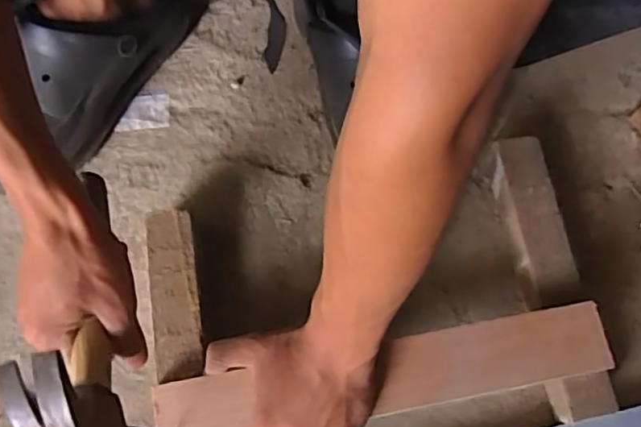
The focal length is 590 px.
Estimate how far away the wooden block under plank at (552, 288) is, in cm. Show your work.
Edges: (505, 140), (588, 418)
Physical span ≈ 25.9 cm
Span in the image = √((588 − 505)² + (418 − 140)²) = 290 px
Distance from the camera = focal length × physical span ÷ span in the image = 590 × 25.9 ÷ 290 = 52.7 cm
